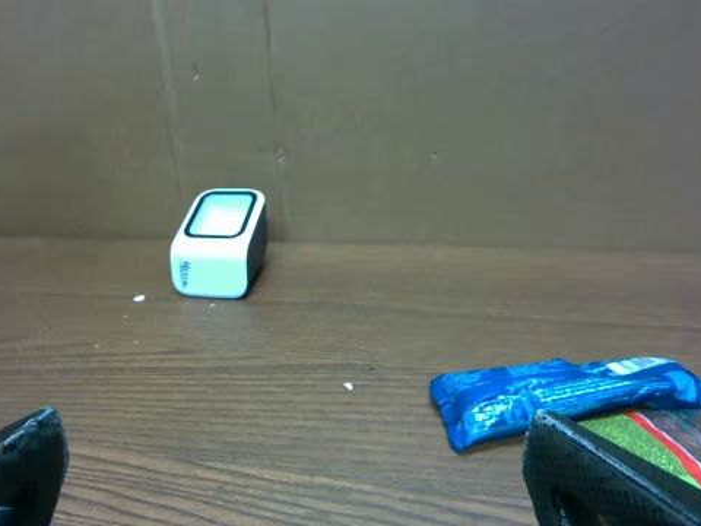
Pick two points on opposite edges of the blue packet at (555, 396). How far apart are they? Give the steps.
Physical span ≈ 17.4 cm
Opposite edges: (442, 414), (696, 375)
Apparent span = √((696 − 442)² + (414 − 375)²) = 257 px
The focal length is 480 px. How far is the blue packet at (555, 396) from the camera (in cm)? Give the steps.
Depth = focal length × physical span ÷ apparent span = 480 × 17.4 ÷ 257 = 32.5 cm
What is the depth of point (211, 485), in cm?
30.4
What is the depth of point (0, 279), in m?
0.615
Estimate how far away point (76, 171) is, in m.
0.696
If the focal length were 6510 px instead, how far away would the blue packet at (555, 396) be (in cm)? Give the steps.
Depth = focal length × physical span ÷ apparent span = 6510 × 17.4 ÷ 257 = 440.8 cm
